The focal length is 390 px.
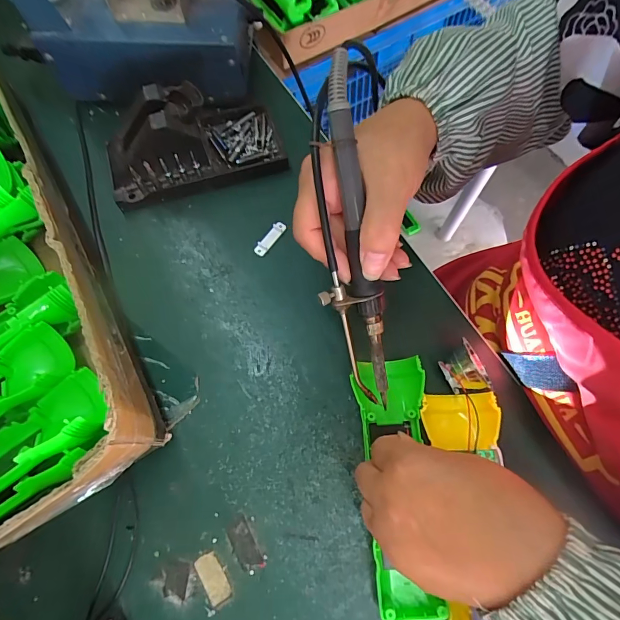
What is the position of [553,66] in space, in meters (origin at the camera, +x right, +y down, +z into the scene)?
(0.165, -0.165, 0.266)

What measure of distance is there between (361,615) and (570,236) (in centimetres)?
26.8

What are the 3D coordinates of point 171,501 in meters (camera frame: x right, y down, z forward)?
(-0.098, 0.135, 0.277)

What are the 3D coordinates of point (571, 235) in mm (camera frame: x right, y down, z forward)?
(146, -41, 219)

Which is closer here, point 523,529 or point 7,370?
point 523,529

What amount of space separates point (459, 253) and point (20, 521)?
1.16 meters

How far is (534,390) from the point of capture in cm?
28.7

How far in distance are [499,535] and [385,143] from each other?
0.671ft

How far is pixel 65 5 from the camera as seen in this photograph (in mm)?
344

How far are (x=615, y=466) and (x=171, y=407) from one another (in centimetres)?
28.5

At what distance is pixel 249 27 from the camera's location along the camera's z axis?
0.40 metres

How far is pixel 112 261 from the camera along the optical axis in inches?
13.36

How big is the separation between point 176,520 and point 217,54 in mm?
384

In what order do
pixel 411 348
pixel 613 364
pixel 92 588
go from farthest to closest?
pixel 411 348
pixel 92 588
pixel 613 364

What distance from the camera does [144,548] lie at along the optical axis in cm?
26.7

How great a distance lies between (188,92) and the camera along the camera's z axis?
32.4 centimetres

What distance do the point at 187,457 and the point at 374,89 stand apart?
307mm

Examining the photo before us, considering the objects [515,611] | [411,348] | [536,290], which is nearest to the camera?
[515,611]

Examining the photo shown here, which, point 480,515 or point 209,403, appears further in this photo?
point 209,403

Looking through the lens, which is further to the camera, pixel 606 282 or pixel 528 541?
pixel 606 282

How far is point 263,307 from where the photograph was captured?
32.7 cm

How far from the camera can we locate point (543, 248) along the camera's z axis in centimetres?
23.2

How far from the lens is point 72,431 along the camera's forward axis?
213 millimetres
